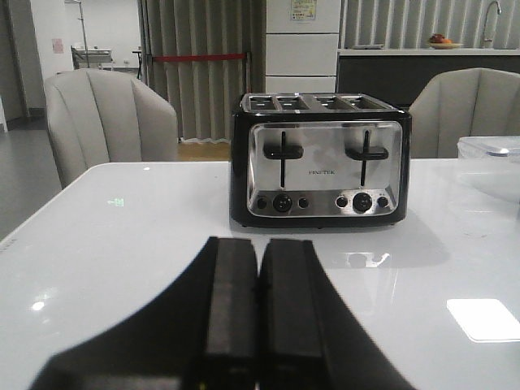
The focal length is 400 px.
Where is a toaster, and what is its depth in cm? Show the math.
Position in the image: (320, 160)
Endpoints: (231, 160), (409, 160)
Apparent span = 409 - 231 = 178 px
True span ≈ 24.9 cm
Distance from the camera = focal length × true span / apparent span = 400 × 24.9 / 178 = 56.0 cm
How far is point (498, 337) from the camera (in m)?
0.378
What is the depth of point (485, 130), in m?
1.614
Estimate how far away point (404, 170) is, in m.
0.566
